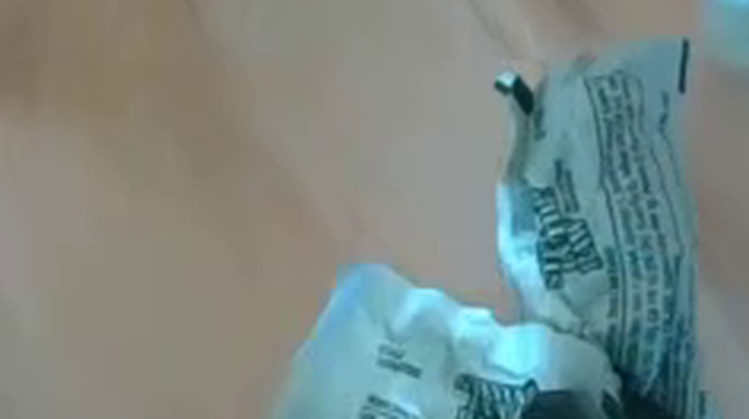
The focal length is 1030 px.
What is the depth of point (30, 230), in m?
0.170
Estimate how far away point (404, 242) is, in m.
0.155
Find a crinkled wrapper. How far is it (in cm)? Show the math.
Position in the image: (576, 299)
Opposite edges: (499, 249), (695, 234)
Size in pixels = √((695 - 499)² + (249 - 234)²) = 197 px
True size ≈ 2.4 cm
Distance = focal length · true size / size in pixels = 1030 · 2.4 / 197 = 12.5 cm
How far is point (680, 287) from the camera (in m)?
0.121
